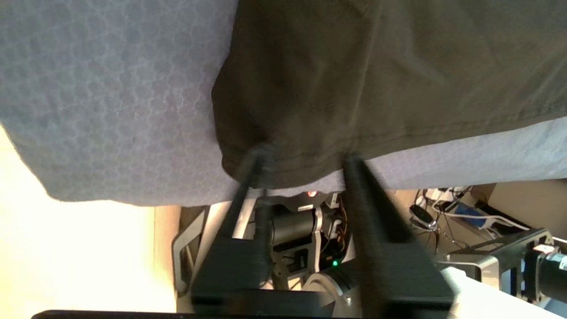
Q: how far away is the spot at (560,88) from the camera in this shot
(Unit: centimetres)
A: Estimated at 26cm.
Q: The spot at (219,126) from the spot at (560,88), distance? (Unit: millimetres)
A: My estimate is 311mm.
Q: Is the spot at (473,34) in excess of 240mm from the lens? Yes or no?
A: No.
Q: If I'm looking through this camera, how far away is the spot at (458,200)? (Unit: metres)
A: The camera is 1.33m from the spot at (458,200).
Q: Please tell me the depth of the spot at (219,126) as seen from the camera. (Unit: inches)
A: 5in or so.
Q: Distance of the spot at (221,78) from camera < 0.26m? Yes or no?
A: Yes.
